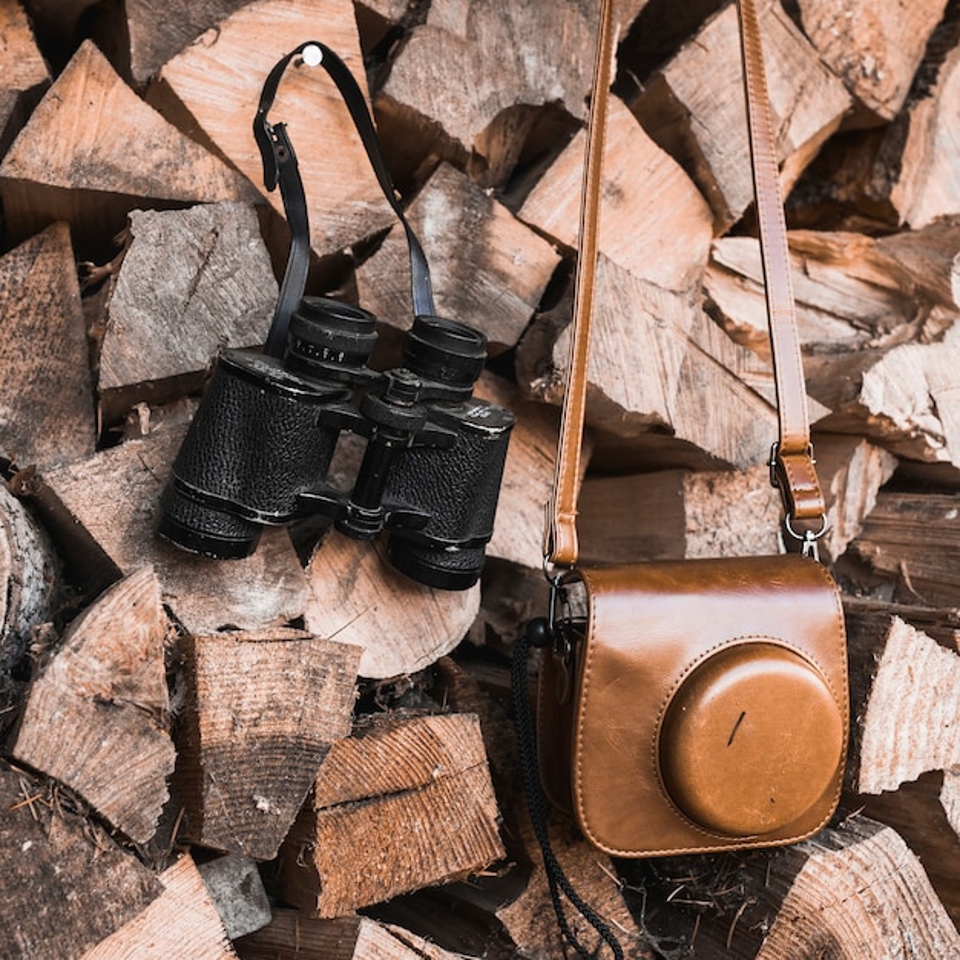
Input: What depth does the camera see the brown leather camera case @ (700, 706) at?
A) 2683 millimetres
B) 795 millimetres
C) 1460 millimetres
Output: B
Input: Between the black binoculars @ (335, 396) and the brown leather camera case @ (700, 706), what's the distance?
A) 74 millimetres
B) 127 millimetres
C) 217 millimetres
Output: C
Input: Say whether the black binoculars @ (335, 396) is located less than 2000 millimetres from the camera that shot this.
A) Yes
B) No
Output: A
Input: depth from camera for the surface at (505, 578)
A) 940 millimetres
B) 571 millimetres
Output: A
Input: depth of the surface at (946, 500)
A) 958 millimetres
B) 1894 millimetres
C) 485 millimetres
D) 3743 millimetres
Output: A
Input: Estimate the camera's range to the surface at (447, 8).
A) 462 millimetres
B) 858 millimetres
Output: B
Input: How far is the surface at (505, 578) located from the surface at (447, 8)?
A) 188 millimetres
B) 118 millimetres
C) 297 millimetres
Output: C
